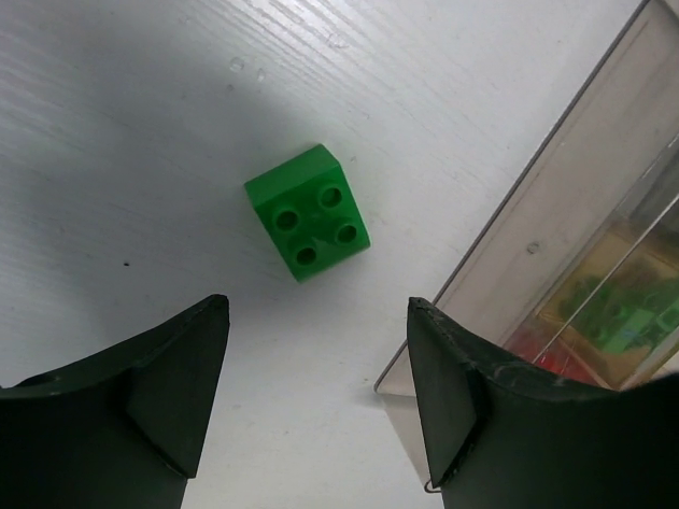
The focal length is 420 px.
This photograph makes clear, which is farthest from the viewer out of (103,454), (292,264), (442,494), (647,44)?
(647,44)

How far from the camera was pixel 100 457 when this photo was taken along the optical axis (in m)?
0.07

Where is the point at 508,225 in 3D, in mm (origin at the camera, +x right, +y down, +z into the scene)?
(82, -14, 206)

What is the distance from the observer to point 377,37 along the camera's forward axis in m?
0.14

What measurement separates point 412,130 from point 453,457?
0.375 feet

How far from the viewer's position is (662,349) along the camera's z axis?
0.20m

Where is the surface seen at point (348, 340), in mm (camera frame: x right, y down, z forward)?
(4, 43, 211)

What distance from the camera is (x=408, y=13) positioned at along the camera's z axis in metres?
0.14

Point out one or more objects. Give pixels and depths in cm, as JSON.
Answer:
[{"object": "glossy four-stud green brick", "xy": [309, 224], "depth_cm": 14.4}, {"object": "matte white table", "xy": [125, 125], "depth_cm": 12.6}]

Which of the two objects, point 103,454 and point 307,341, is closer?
point 103,454

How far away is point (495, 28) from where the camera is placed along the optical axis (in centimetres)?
15.0

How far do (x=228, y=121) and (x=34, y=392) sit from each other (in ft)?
0.32

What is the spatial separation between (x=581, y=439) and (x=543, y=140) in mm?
165

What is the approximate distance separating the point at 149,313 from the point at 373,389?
13.3cm

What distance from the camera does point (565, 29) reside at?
0.16m

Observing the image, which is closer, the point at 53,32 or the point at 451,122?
the point at 53,32

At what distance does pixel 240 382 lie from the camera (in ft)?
0.66

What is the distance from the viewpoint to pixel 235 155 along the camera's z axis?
14.2cm
